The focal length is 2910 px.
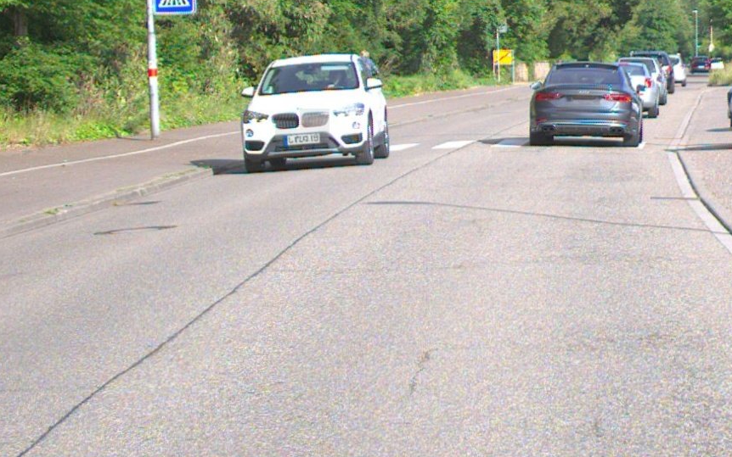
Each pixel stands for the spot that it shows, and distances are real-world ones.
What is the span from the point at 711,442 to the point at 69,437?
2.51m

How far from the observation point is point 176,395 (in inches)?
498

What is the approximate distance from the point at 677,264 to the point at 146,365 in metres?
6.44

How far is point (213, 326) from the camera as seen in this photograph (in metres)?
15.9

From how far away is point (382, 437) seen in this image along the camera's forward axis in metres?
11.1

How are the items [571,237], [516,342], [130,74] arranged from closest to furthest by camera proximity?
[516,342]
[571,237]
[130,74]

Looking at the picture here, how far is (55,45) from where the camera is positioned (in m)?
54.3

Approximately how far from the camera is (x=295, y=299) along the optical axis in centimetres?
1746

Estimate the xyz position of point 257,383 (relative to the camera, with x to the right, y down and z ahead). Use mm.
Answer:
(-477, 683, 12973)

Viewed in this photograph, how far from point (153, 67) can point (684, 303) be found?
157ft

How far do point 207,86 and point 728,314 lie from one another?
50804mm

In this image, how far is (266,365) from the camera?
45.5 ft

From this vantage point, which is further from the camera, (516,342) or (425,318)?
(425,318)

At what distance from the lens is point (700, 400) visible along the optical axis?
471 inches

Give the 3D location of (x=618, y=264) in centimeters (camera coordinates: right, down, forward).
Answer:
(170, 24, 1959)

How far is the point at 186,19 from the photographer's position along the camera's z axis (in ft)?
220

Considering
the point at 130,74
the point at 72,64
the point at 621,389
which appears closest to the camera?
the point at 621,389

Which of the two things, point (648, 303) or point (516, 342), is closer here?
point (516, 342)

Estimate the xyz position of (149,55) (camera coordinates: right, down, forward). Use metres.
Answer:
(-4.72, -3.76, 63.87)

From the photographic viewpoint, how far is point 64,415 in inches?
480

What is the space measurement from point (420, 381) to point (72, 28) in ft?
161

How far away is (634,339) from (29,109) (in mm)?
38737

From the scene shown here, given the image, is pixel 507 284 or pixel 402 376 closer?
pixel 402 376
